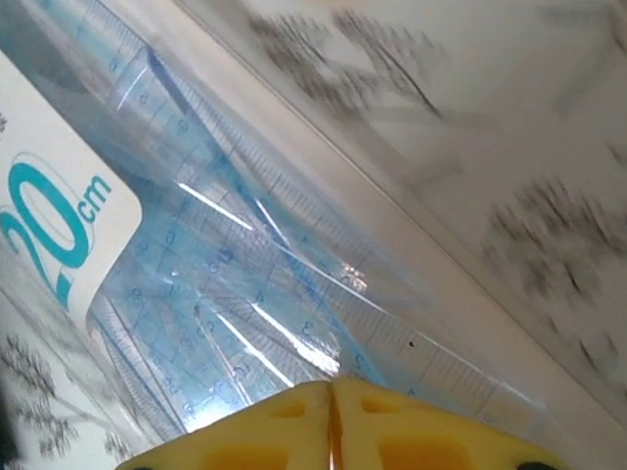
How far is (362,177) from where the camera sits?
0.09 metres

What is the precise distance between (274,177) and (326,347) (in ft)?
0.11

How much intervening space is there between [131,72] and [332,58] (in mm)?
43

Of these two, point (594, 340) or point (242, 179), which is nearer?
point (594, 340)

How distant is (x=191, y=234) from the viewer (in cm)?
10.7

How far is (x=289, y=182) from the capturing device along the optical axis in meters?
0.10

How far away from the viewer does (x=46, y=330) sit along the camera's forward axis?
0.14 m

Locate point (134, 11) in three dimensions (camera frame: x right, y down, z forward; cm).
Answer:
(-3.4, -4.3, 10.1)

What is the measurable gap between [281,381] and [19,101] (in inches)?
3.04

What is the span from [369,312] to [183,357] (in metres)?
0.04

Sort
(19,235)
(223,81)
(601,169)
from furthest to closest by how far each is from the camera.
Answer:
1. (19,235)
2. (223,81)
3. (601,169)

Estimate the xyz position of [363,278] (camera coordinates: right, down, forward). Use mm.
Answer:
(9, 7, 93)

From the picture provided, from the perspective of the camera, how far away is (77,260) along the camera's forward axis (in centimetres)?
11.2

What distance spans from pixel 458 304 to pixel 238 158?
1.82 inches

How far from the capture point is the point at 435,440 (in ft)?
0.24

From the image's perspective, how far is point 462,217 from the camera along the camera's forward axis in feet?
0.27

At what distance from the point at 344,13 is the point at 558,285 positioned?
5.3cm

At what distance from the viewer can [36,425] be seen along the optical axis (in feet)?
0.48

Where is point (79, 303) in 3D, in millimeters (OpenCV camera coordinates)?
(-51, 15, 119)

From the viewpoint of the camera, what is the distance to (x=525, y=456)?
0.07 meters

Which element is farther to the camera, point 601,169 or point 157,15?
point 157,15

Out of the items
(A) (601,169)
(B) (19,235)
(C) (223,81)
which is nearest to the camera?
(A) (601,169)

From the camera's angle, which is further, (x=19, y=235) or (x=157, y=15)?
(x=19, y=235)
